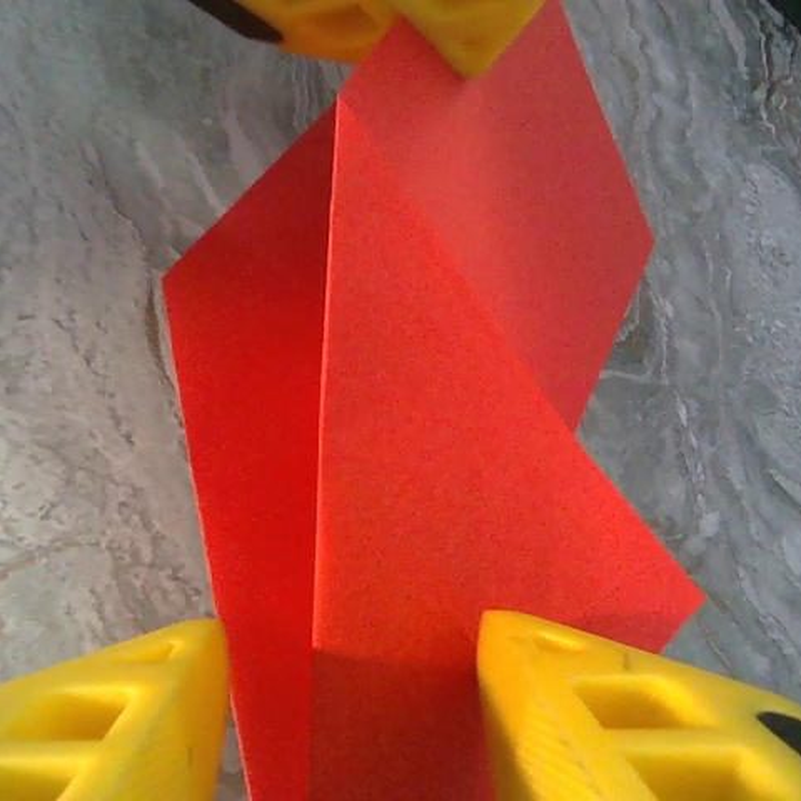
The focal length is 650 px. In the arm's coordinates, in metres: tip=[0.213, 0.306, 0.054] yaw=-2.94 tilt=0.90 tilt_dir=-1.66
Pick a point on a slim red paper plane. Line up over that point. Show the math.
Slim red paper plane: at (396, 321)
Where the gripper would land: (355, 647)
Error right in the image ≈ 0.002 m
Error up in the image ≈ 0.046 m
Image right, in the arm's axes = (cos(yaw), sin(yaw)) = (cos(-2.94), sin(-2.94)) = (-0.980, -0.200)
Image up, in the arm's axes = (-sin(yaw), cos(yaw)) = (0.200, -0.980)
Move = error right × image right + error up × image up = 0.002 × (-0.980, -0.200) + 0.046 × (0.200, -0.980) = (0.007, -0.045) m
New position = tip + move = (0.213, 0.306) + (0.007, -0.045) = (0.220, 0.261) m
Length of the move = √(0.007² + (-0.045)²) = 0.046 m
Lined up before moving (within 0.02 m)? 0.046 ≥ 0.02, so no
